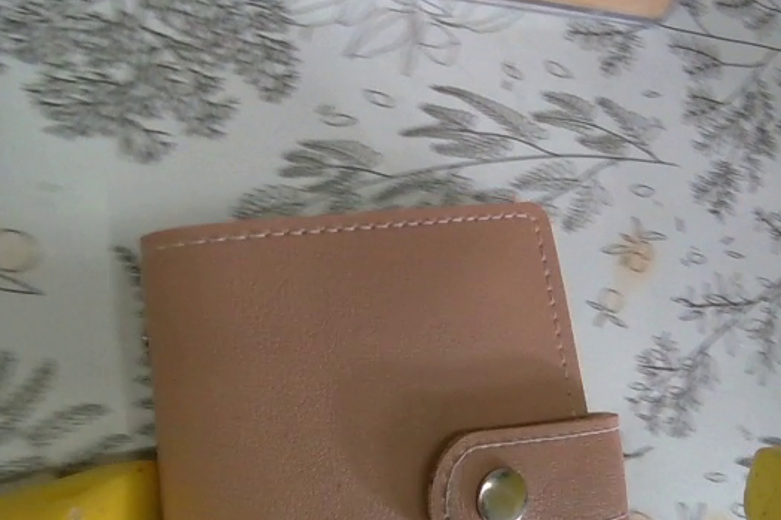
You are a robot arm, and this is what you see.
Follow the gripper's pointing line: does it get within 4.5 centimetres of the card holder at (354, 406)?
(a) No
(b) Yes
b

